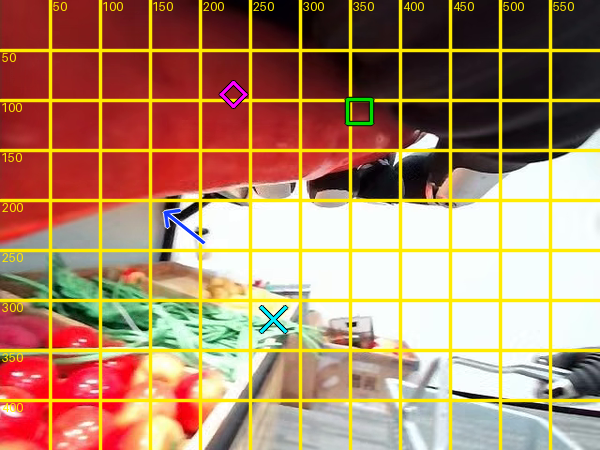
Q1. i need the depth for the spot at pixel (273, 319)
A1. 24.3 in

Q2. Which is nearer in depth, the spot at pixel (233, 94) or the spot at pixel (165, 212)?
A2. the spot at pixel (233, 94)

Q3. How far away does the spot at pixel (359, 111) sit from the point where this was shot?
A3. 3.2 in

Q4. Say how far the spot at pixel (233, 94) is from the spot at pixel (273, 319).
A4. 23.7 in

